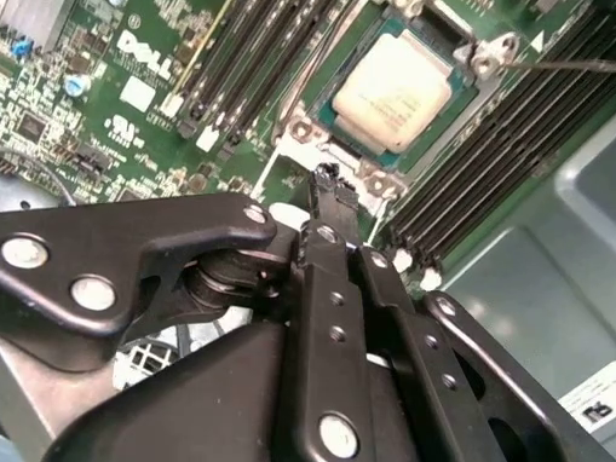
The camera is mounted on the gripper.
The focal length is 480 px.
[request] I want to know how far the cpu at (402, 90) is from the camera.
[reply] 21.2 cm
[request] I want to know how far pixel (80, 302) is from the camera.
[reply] 6.6 cm
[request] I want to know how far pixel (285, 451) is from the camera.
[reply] 6.1 cm
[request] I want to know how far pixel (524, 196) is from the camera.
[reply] 24.7 cm
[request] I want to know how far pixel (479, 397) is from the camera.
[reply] 10.7 cm
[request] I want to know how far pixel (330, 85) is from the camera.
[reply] 21.6 cm
